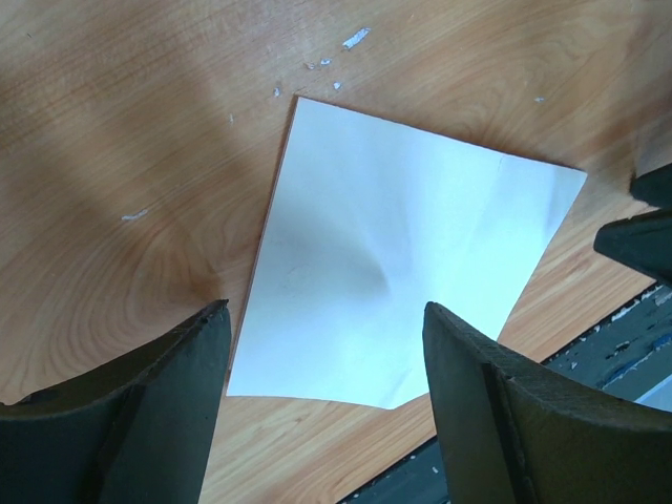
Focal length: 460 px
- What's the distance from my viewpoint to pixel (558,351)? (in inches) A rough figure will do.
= 11
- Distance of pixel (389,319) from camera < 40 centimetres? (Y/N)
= Y
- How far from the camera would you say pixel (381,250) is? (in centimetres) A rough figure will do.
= 17
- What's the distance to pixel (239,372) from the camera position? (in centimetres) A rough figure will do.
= 17
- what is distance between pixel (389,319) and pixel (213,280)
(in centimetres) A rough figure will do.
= 8
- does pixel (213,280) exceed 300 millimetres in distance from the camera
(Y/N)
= N
